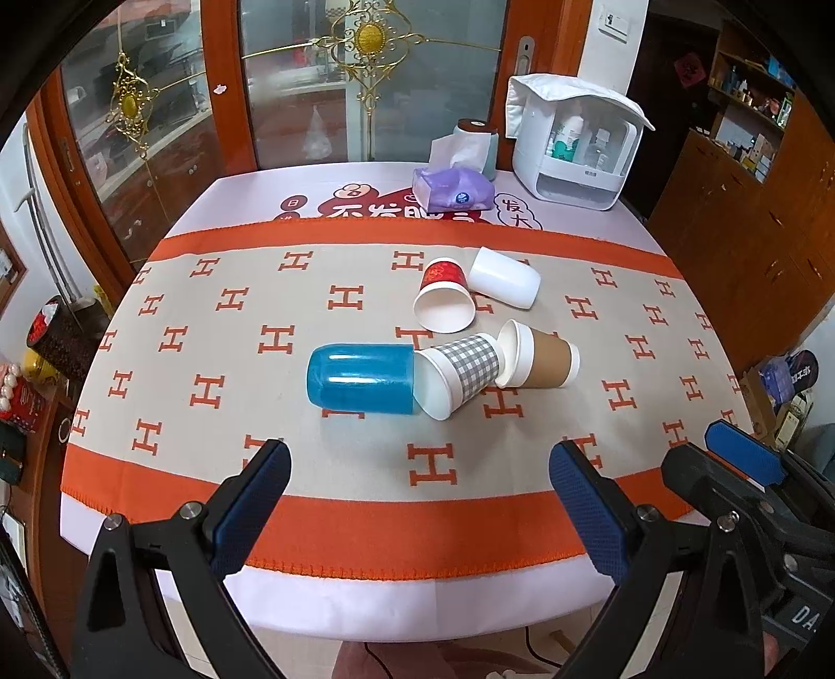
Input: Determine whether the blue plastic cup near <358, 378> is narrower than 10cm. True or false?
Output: true
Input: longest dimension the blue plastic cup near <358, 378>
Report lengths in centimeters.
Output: 10.2cm
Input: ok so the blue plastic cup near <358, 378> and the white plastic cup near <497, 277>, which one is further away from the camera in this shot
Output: the white plastic cup
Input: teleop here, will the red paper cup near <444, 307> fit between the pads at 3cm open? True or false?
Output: false
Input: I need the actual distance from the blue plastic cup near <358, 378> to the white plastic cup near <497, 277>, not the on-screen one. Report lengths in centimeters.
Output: 22.5cm
